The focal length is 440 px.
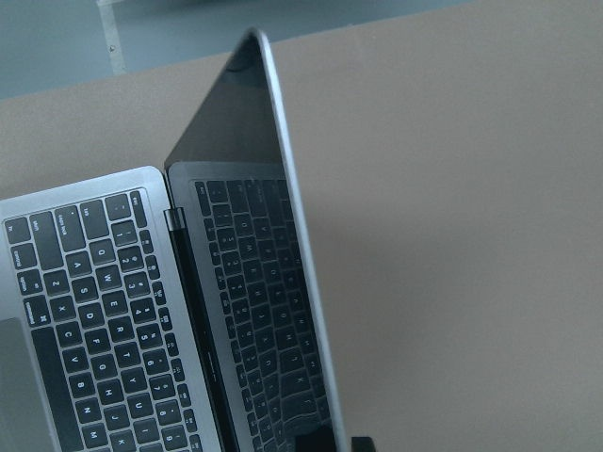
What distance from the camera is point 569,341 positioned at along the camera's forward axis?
34.3cm

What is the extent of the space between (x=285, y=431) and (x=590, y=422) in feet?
0.898

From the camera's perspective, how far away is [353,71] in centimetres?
33.3

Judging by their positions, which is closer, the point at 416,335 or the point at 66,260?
the point at 66,260

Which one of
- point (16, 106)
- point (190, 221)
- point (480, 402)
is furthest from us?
point (480, 402)

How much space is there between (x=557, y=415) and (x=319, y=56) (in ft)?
1.108

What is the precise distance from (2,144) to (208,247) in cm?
18.3

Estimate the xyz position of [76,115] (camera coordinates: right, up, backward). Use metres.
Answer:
(-0.166, 0.083, -0.323)

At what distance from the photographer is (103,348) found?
31.1cm

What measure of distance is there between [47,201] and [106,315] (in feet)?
0.297

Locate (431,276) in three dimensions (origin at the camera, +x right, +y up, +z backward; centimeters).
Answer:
(10.2, -3.8, -34.0)

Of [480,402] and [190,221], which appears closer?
[190,221]

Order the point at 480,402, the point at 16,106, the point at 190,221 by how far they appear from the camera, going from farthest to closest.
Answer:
the point at 480,402 > the point at 16,106 > the point at 190,221

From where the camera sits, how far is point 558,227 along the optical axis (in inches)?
13.41

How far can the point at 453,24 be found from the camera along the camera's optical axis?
33.4 cm

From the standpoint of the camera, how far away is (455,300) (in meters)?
0.341

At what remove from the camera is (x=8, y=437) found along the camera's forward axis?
0.309m

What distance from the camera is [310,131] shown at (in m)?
0.334

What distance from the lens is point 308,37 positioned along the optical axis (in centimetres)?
33.0

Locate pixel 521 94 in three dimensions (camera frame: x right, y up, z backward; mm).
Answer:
(170, 103, -337)

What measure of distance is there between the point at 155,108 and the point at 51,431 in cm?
24.5

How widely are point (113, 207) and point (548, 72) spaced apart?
0.342 metres

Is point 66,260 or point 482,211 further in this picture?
point 482,211
